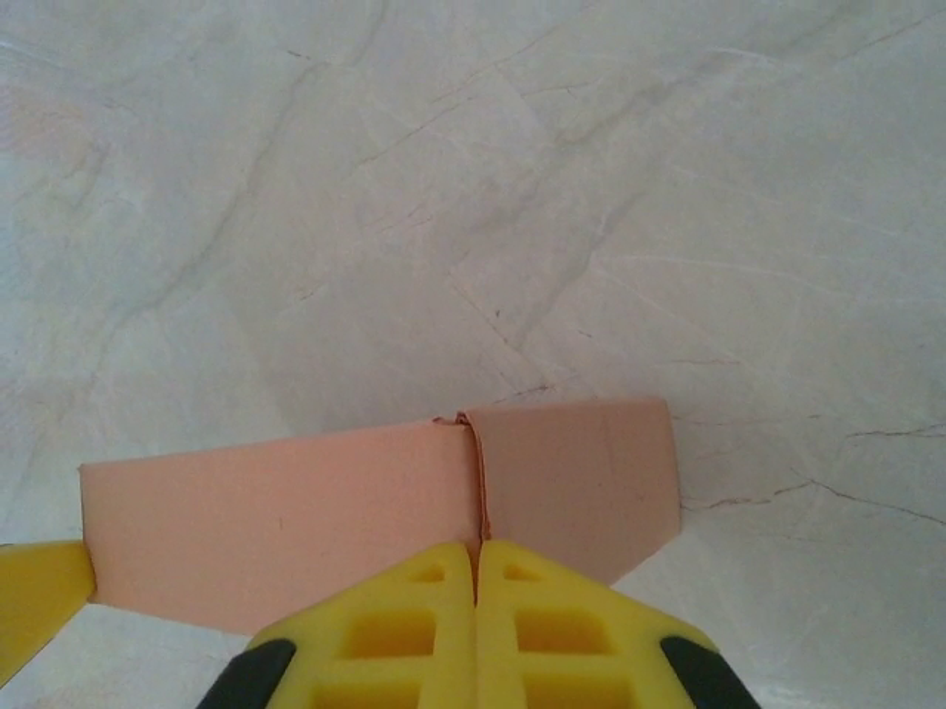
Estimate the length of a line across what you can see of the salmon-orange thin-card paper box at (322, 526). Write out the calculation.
True size: about 17.3 cm
Endpoints: (92, 558), (676, 477)
Size in pixels = sqrt((676 - 92)^2 + (558 - 477)^2) = 590 px
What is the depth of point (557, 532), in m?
0.111
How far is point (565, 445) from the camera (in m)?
0.117
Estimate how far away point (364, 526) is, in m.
0.105
